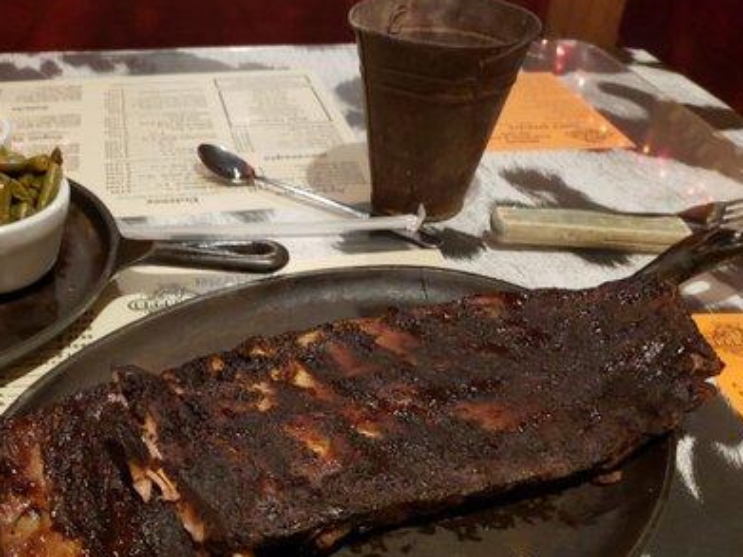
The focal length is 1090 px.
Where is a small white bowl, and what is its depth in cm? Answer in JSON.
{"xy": [10, 249], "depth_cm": 51.2}
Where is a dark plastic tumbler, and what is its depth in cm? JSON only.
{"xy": [434, 90], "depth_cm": 55.3}
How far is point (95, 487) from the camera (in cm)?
40.8
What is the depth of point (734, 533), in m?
0.448
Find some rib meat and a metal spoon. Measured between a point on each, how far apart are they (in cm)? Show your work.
Rib meat: pixel (318, 443), depth ≈ 42.1 cm
Metal spoon: pixel (253, 177), depth ≈ 65.3 cm
Offset in the image plane ≈ 14.5 cm
Depth offset = 65.3 - 42.1 = 23.2 cm
Straight-line distance = sqrt(offset in the image plane^2 + depth offset^2) = sqrt(14.5^2 + 23.2^2) = 27.4 cm
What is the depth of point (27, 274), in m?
0.529
